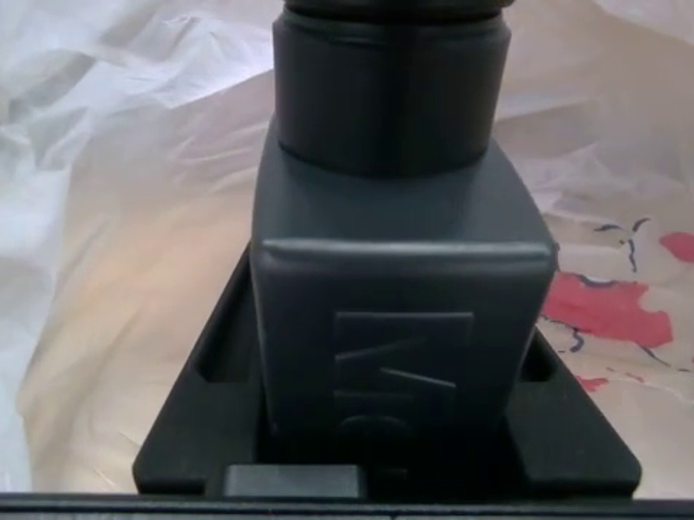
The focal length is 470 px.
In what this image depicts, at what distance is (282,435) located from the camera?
0.232 ft

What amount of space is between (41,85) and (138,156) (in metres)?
0.044

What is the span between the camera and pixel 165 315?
0.158 meters

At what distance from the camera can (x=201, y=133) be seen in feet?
0.542

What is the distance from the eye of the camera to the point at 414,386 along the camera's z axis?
6.5 centimetres

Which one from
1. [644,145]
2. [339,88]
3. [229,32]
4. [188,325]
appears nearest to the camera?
[339,88]

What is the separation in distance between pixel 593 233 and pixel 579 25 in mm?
80

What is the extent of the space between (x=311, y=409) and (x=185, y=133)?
12.4cm

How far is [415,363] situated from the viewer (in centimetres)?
6.2

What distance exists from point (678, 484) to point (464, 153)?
110mm

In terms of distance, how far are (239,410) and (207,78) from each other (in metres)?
0.111

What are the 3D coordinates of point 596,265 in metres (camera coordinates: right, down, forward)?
(0.095, 0.002, 0.185)

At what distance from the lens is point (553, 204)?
0.207m

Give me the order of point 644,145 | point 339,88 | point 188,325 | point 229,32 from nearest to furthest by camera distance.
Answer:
point 339,88 → point 229,32 → point 188,325 → point 644,145

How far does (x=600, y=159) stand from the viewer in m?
0.199

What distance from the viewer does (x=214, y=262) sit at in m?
0.176

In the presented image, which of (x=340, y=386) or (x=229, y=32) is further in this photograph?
(x=229, y=32)

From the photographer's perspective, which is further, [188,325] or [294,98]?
[188,325]

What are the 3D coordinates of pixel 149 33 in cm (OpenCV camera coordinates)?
(-5.2, -6.0, 12.2)

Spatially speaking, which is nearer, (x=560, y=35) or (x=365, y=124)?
(x=365, y=124)

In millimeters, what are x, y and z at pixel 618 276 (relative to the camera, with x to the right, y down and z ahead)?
(101, 6, 180)

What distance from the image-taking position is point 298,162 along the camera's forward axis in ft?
0.223

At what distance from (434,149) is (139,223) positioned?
129 millimetres
